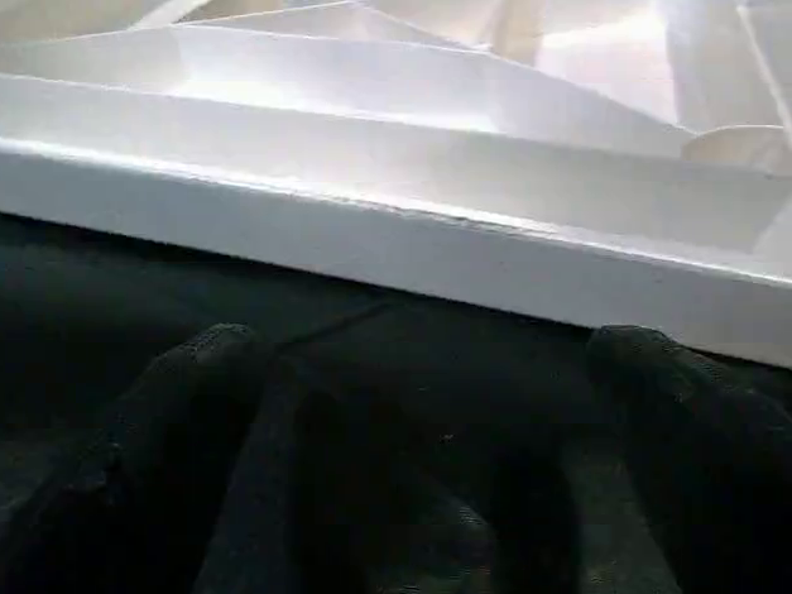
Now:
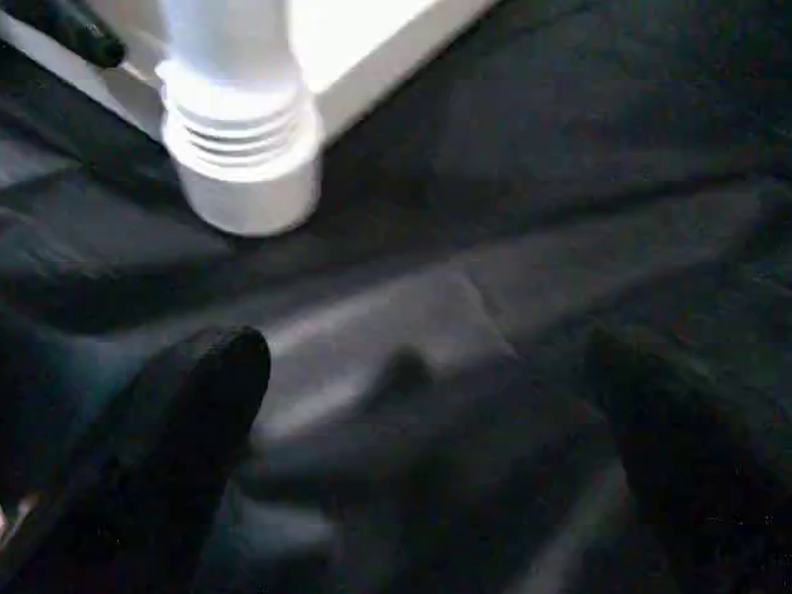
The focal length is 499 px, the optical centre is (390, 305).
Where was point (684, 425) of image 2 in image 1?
on the gripper
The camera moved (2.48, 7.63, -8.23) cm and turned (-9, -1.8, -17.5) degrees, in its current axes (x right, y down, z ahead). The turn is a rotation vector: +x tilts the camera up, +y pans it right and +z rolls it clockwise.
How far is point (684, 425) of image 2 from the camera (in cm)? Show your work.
Same point in image 1: it moves with the camera, so can't triangulate
Estimated depth ≈ 6.9 cm
